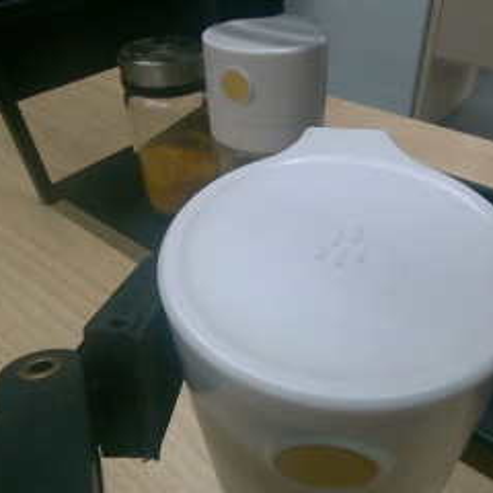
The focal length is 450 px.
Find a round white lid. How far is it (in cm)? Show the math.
Position in the image: (348, 278)
Edges: (206, 189), (490, 374)
Size in pixels = √((490 - 206)² + (374 - 189)²) = 339 px
Actual size ≈ 5.0 cm
Depth = focal length · actual size / size in pixels = 450 · 5.0 / 339 = 6.6 cm
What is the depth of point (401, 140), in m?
0.440
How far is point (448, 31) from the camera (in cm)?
140.0
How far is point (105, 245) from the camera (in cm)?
32.1
